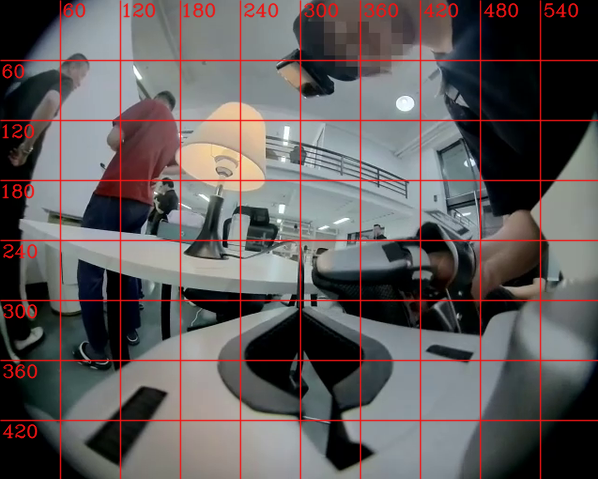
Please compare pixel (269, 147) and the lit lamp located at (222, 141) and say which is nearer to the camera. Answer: The lit lamp located at (222, 141) is in front.
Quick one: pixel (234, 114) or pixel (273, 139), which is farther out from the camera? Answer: I think pixel (273, 139).
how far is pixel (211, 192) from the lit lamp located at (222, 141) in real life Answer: Looks like 5.33 m.
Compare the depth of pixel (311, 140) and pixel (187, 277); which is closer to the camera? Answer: Pixel (187, 277) is nearer the lens.
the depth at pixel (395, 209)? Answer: It's about 3.79 m away.
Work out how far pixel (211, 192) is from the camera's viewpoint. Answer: Maybe 4.39 m.
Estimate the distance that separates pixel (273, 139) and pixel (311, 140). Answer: It comes to 1.50 m.
